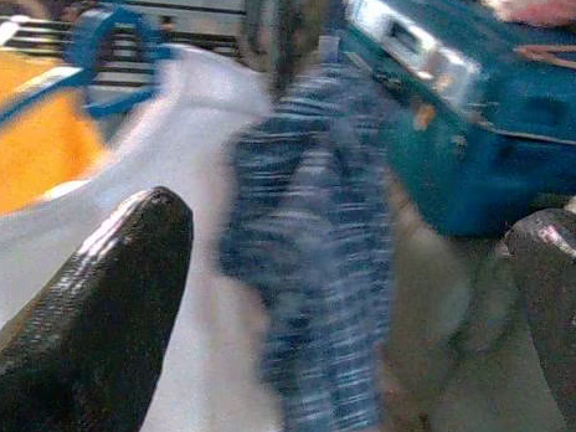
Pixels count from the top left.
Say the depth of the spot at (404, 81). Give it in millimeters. 860
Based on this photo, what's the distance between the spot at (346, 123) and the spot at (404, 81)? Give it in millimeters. 572
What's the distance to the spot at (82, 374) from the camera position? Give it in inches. 2.5
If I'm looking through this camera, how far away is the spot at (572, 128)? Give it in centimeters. 66.7
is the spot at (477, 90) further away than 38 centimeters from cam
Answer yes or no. Yes.
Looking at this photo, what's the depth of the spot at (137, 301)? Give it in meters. 0.078
